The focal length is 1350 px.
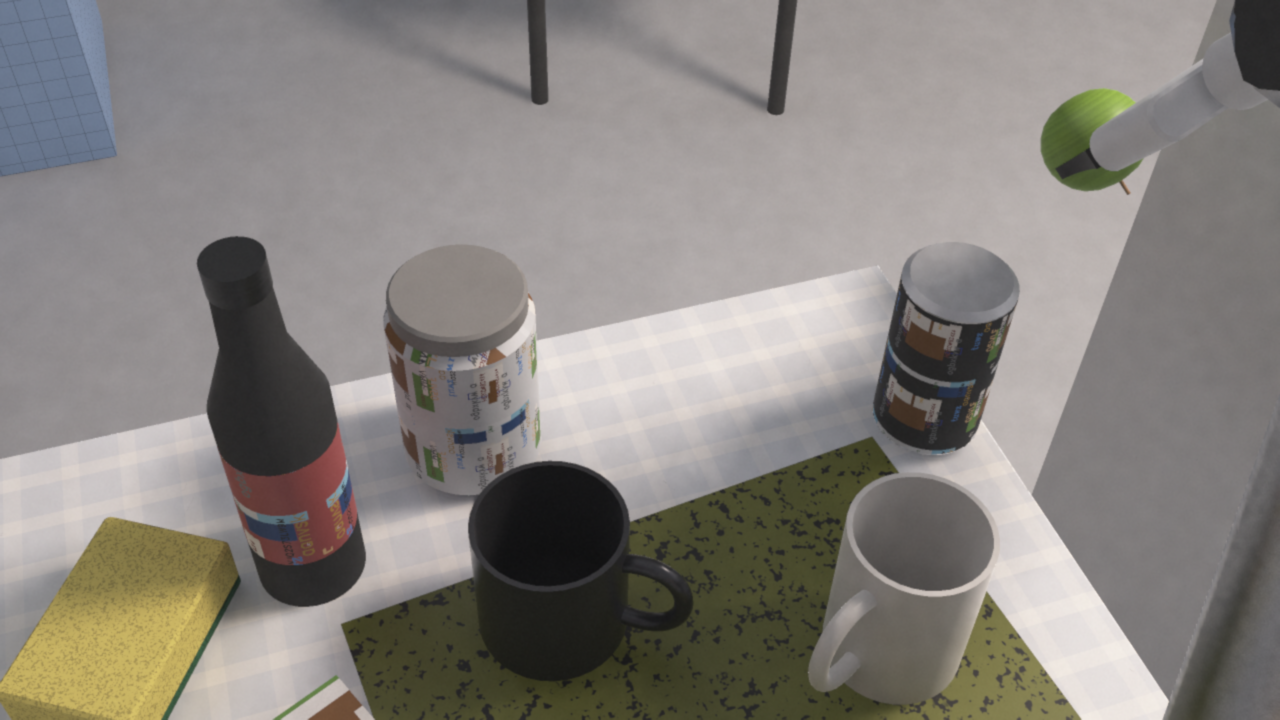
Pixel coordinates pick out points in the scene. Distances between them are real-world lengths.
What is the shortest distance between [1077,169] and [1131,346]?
0.296m

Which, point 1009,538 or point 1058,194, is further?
point 1058,194

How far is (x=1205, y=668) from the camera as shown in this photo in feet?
1.544

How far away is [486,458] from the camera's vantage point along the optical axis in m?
0.772

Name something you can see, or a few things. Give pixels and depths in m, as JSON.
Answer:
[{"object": "jar", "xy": [463, 366], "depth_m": 0.716}, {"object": "mug", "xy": [894, 618], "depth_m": 0.656}]

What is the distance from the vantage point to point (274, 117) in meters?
2.135

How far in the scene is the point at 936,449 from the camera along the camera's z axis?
2.689 ft

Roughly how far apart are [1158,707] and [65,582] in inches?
22.77

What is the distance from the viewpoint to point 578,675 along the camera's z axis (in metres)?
0.717

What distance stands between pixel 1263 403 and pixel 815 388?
0.323 m

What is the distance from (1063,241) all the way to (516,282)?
1419mm

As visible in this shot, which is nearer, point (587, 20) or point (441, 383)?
point (441, 383)

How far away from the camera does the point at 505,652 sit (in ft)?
2.324

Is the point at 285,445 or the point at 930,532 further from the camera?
the point at 930,532

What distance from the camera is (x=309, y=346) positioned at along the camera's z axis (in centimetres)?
179.3

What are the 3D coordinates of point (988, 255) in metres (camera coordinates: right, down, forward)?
(0.199, -0.060, 0.773)

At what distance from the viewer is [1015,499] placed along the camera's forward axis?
31.75 inches

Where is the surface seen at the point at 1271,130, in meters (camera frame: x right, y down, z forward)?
(0.404, -0.147, 0.865)
